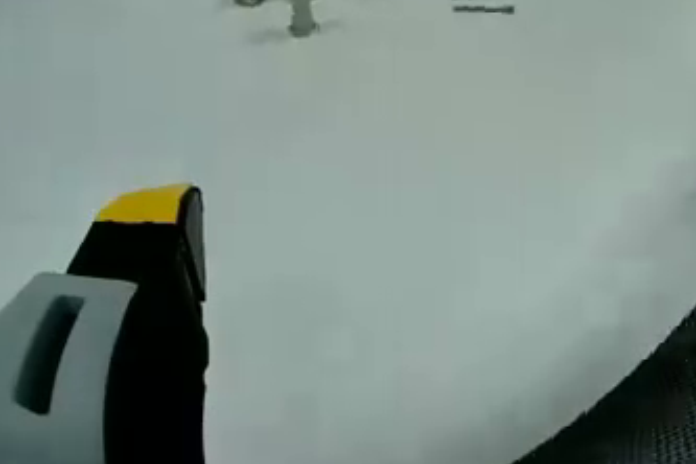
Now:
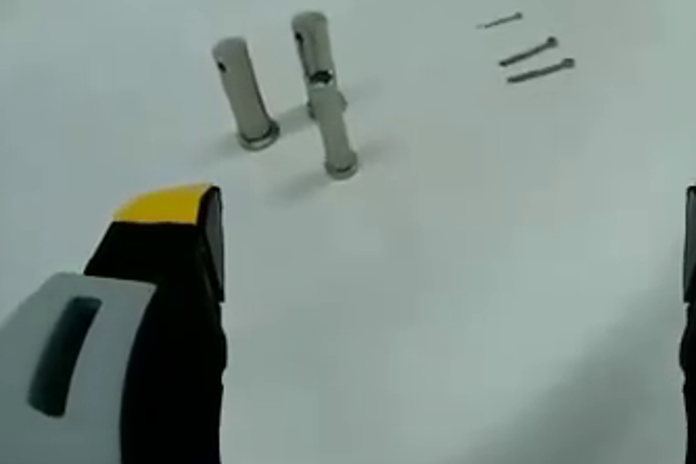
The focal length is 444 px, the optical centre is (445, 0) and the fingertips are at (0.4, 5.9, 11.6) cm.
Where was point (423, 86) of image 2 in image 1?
out of view
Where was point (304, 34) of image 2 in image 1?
out of view
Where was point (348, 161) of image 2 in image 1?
[307, 28]
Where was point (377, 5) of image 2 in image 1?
out of view
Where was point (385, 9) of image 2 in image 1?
out of view
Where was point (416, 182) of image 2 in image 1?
[354, 54]
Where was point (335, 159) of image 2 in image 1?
[298, 24]
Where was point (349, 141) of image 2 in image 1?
[313, 13]
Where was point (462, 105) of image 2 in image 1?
[412, 15]
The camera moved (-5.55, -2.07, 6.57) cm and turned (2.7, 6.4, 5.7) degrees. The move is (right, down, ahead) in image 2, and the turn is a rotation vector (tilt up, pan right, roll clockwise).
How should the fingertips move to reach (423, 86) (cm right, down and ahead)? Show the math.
Same point in image 1: out of view, so can't triangulate
Depth by eye: about 28.2 cm
Right of the camera: about -1.5 cm
Down from the camera: about 5.6 cm
Offset = (right, down, depth) - fingertips = (-1.5, 5.6, 28.2) - (0.4, 5.9, 11.6) = (-1.9, -0.3, 16.6) cm
Would the fingertips close on that exact spot? no
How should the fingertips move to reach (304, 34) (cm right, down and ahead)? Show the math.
Same point in image 1: out of view, so can't triangulate
Depth by eye: about 22.5 cm
Right of the camera: about -7.5 cm
Down from the camera: about 1.8 cm
Offset = (right, down, depth) - fingertips = (-7.5, 1.8, 22.5) - (0.4, 5.9, 11.6) = (-7.9, -4.1, 10.9) cm
Would the fingertips close on that exact spot? no
